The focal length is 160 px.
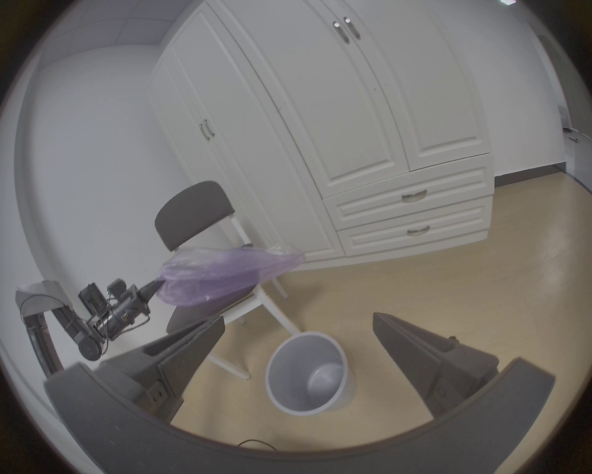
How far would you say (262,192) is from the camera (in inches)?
32.58

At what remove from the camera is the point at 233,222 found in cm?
72.5

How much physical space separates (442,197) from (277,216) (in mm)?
805

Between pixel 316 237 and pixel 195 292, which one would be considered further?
pixel 316 237

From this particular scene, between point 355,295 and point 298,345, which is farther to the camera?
point 355,295

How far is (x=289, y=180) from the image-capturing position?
2.421 ft

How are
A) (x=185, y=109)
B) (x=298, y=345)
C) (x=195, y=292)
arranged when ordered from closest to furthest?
1. (x=195, y=292)
2. (x=298, y=345)
3. (x=185, y=109)

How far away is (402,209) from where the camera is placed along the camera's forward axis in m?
0.619

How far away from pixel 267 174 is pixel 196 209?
0.374m

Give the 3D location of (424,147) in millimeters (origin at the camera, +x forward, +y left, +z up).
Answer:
(455, -482, 339)

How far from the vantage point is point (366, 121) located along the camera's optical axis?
19.10 inches

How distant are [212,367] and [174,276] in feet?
2.495

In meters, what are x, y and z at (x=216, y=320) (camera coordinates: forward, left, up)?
(0.078, 0.045, -0.047)

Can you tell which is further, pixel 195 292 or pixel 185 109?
pixel 185 109

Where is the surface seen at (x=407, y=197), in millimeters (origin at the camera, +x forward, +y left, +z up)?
(575, -459, 166)

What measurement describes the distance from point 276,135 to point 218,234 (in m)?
1.003

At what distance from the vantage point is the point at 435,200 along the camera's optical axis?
1.757 ft

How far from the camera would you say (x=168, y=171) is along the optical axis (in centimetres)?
96.1

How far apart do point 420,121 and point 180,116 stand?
48.09 inches

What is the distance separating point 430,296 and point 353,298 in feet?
1.140

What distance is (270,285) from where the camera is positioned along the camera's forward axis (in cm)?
112.9

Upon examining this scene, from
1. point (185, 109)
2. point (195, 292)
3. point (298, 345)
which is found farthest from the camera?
point (185, 109)

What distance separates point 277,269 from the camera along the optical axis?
0.468 m
